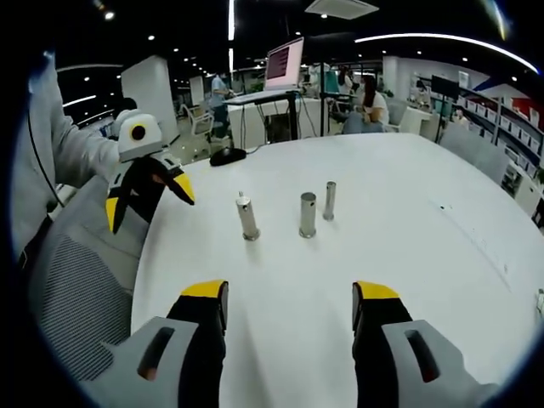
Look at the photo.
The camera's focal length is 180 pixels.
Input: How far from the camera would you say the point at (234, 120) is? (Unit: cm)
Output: Around 177.2 cm.
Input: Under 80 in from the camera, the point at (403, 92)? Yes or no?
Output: No.
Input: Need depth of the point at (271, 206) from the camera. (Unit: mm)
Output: Around 316 mm.
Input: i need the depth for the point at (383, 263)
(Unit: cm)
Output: Around 20.3 cm.
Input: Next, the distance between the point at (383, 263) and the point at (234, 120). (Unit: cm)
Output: Around 198.5 cm.
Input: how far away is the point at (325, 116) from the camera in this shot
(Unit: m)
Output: Around 1.971 m.
